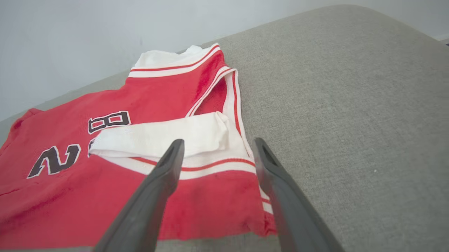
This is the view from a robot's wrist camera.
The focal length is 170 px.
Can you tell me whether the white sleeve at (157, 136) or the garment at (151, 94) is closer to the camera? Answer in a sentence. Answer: The closer one is the white sleeve.
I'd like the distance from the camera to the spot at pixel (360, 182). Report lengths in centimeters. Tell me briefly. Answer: About 12.5 cm from the camera.
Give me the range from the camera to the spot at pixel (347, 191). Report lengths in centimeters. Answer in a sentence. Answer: It's 12.4 cm away.
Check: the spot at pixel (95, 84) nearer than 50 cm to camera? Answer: Yes.
